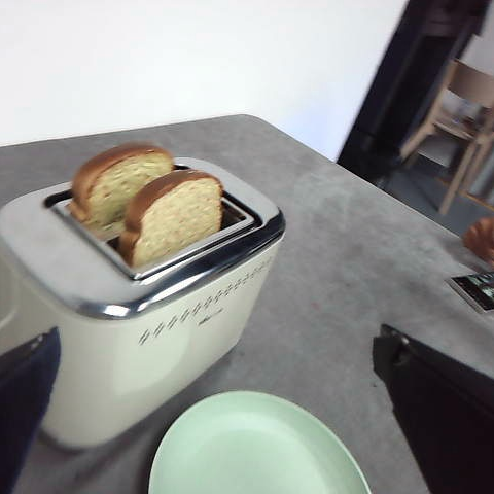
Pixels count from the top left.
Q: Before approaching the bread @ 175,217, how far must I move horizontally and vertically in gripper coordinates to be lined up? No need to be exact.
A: 4 centimetres left; 4 centimetres down
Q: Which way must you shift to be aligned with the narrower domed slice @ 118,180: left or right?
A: left
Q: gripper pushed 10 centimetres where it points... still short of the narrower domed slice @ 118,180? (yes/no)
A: yes
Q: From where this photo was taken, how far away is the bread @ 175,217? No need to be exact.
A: 38 centimetres
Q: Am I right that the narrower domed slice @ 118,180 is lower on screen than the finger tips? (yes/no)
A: no
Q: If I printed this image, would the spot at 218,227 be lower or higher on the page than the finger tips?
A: higher
